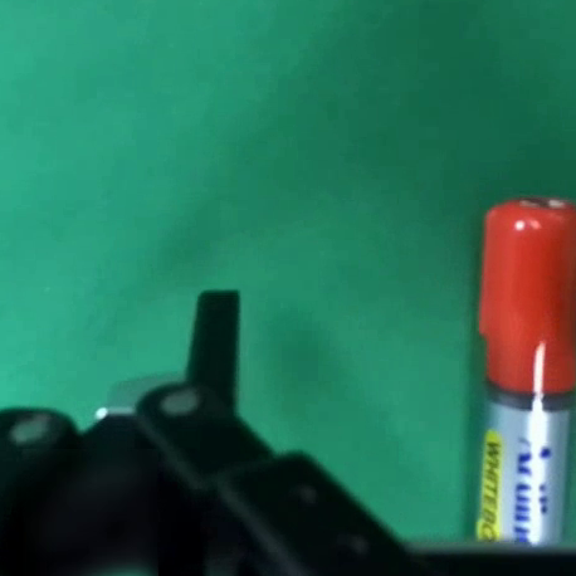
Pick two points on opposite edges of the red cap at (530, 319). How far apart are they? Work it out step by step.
Physical span ≈ 3.7 cm
Edge pixels: (526, 393), (538, 198)
Span in pixels = √((538 - 526)² + (393 - 198)²) = 195 px
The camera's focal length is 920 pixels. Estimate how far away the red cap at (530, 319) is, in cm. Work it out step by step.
Distance = focal length · physical span / span in pixels = 920 · 3.7 / 195 = 17.5 cm
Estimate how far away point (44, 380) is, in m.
0.202
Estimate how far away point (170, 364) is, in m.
0.200
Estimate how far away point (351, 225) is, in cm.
19.0
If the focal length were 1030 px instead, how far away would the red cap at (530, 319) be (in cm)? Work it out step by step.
Distance = focal length · physical span / span in pixels = 1030 · 3.7 / 195 = 19.5 cm
